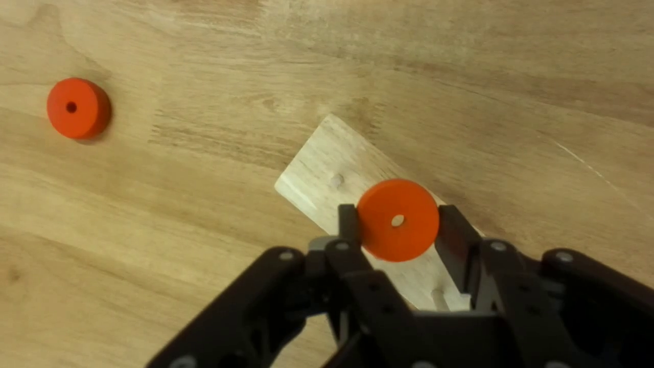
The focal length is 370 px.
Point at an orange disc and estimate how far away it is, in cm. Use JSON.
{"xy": [398, 239], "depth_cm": 16.5}
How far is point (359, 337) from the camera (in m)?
0.09
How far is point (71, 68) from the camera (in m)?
0.24
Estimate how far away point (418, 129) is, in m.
0.21
